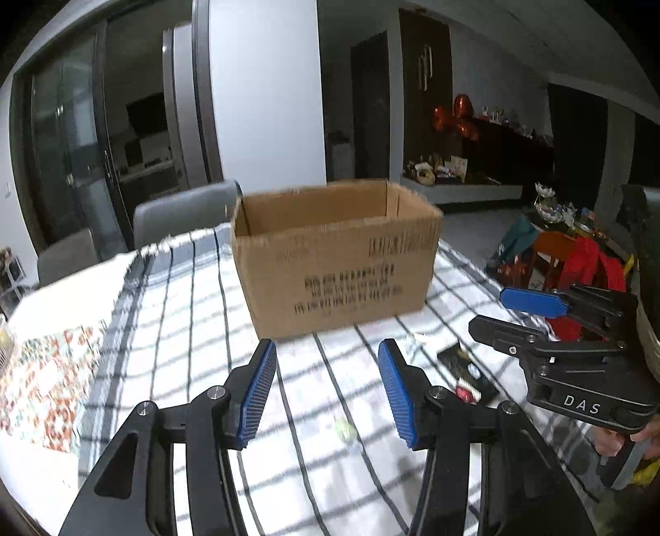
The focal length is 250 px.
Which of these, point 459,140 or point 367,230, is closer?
point 367,230

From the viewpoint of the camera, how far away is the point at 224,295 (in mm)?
399

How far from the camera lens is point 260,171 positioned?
1.283m

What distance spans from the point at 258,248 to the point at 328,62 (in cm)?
377.5

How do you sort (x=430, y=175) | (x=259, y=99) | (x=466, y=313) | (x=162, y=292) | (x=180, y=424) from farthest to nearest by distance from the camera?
(x=430, y=175), (x=259, y=99), (x=162, y=292), (x=466, y=313), (x=180, y=424)

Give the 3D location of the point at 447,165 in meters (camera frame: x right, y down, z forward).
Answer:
(1.281, -1.223, 2.276)

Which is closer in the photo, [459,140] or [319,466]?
[319,466]

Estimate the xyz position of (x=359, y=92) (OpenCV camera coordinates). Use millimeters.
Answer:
(419, -2467, 2639)

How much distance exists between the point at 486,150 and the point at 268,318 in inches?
125.82

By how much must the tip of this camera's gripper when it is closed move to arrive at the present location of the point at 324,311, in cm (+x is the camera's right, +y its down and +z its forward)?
(-0.3, 0.2, 16.8)

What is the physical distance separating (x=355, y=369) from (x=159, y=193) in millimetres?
3400

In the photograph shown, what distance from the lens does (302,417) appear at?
0.761ft

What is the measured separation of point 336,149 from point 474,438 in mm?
3625

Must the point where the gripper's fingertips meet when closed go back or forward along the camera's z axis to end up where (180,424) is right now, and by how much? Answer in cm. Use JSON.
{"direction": "back", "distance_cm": 6.7}

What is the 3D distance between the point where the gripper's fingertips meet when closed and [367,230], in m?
0.146

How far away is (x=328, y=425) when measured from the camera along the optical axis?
0.224 meters

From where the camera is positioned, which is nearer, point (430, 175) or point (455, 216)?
point (430, 175)

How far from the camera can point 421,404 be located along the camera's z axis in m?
0.075

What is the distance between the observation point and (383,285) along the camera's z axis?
11.60 inches

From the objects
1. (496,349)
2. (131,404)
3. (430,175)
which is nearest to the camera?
(496,349)

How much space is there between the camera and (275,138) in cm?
120.1

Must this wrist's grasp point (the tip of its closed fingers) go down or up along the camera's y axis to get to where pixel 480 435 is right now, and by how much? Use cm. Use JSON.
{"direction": "down", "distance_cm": 1.7}

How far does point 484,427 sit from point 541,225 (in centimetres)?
208.6

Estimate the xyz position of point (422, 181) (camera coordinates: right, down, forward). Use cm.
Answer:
(87.1, -91.1, 208.3)

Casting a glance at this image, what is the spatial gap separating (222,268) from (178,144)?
51.65 inches

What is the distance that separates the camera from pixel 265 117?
43.76 inches

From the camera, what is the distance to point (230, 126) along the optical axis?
3.536 ft
